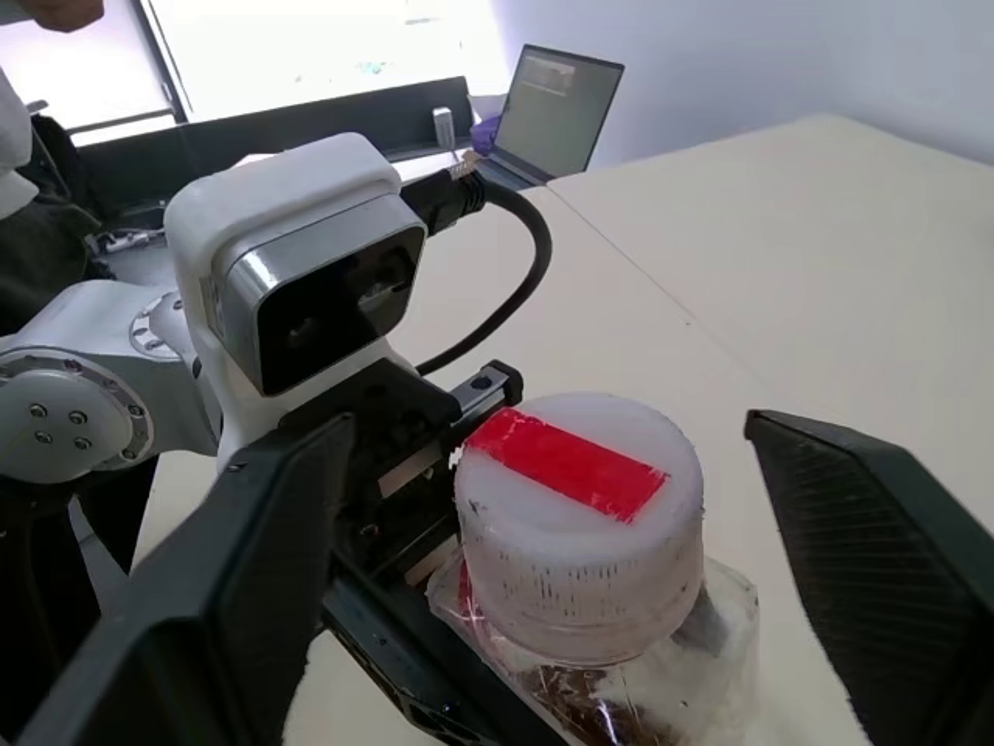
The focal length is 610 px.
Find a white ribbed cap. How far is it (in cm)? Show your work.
Pixel: (584, 586)
Endpoints: (463, 529), (701, 529)
Size in the image = 701 - 463 = 238 px
True size ~ 3.6 cm
Distance = focal length * true size / size in the image = 610 * 3.6 / 238 = 9.2 cm
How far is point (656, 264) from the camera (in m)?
0.53
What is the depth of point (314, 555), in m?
0.08
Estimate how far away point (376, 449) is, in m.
0.14
